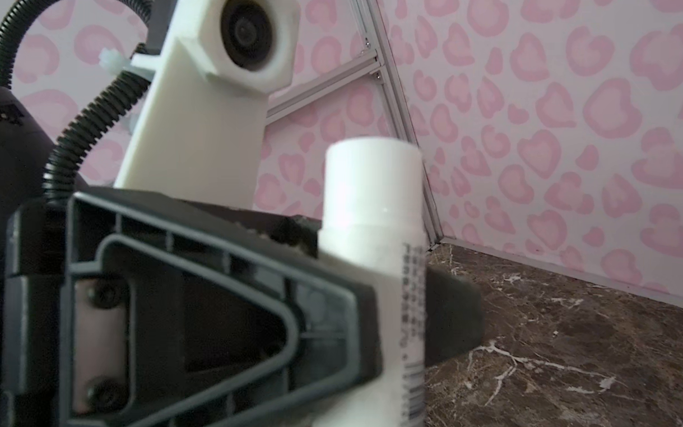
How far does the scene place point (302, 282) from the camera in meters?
0.06

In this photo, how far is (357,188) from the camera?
0.261ft

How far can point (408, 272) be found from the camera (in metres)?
0.07

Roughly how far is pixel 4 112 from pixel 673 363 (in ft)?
2.01

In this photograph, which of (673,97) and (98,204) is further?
(673,97)

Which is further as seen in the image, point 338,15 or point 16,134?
point 338,15

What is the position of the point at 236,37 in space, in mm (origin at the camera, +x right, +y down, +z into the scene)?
(-34, -53, 132)

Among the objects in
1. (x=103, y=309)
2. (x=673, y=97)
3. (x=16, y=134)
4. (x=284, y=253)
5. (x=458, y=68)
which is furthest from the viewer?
(x=458, y=68)

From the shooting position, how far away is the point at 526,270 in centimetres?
65.3

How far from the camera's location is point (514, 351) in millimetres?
516

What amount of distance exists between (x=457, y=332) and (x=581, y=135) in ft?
1.81

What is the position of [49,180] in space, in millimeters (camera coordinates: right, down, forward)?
(-88, -9, 120)

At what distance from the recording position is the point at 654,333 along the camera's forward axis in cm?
45.1

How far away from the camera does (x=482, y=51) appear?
1.995 ft

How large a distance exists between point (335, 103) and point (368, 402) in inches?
28.83

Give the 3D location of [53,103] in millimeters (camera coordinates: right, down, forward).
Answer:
(-399, -140, 564)

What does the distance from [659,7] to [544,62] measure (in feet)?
0.45

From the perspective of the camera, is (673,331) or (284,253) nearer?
(284,253)

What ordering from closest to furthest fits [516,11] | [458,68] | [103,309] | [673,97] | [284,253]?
[284,253], [103,309], [673,97], [516,11], [458,68]

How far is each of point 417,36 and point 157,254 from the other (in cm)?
71.5

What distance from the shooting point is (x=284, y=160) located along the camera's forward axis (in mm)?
727

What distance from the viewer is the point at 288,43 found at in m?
0.14

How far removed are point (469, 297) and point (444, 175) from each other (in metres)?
0.74
